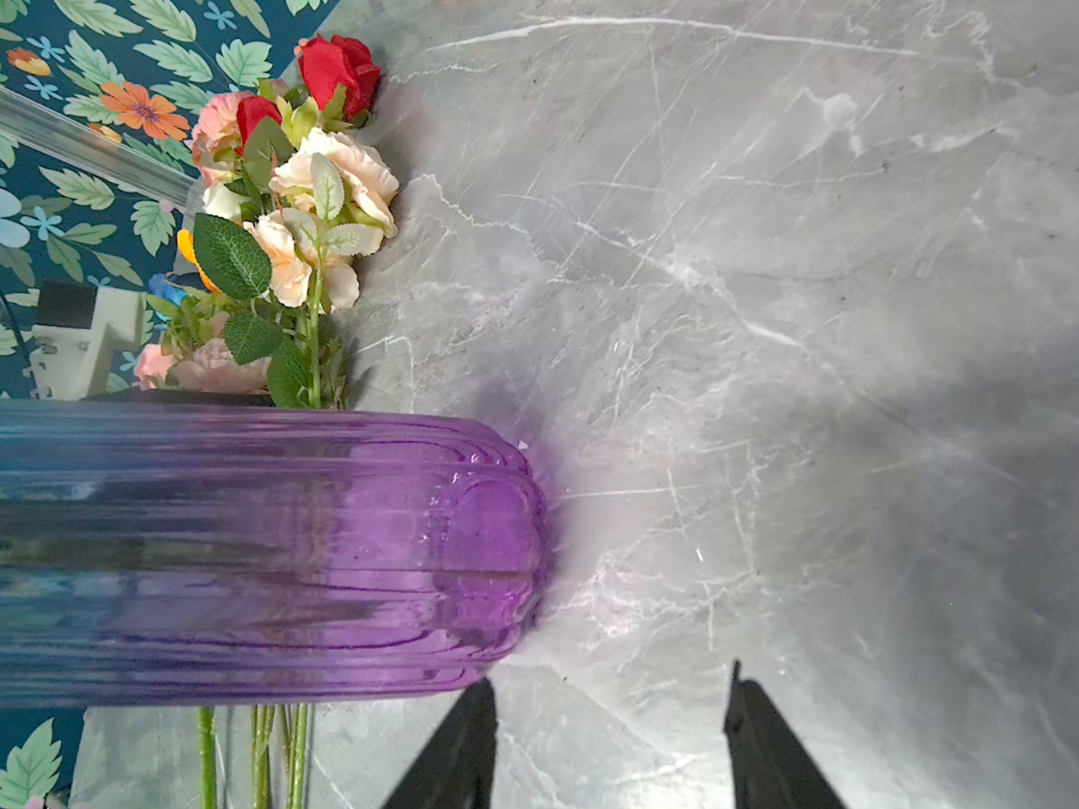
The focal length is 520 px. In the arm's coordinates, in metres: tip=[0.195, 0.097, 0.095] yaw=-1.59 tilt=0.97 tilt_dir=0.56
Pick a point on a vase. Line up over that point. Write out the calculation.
Vase: pixel (71, 552)
Spot straight below the gripper: (776, 656)
Gap right in the picture ≈ -0.157 m
Gap up in the picture ≈ 0.028 m
Picture right, in the arm's axes = (cos(yaw), sin(yaw)) = (cos(-1.59), sin(-1.59)) = (-0.019, -1.000)
Picture up, in the arm's axes = (-sin(yaw), cos(yaw)) = (1.000, -0.019)
Move = gap right * picture right + gap up * picture up = -0.157 * (-0.019, -1.000) + 0.028 * (1.000, -0.019) = (0.031, 0.156) m
Target = tip + move = (0.195, 0.097) + (0.031, 0.156) = (0.226, 0.253) m
Distance to move = sqrt(0.031^2 + 0.156^2) = 0.159 m
Already lined up (within 0.02 m)? 0.159 >= 0.02, so no
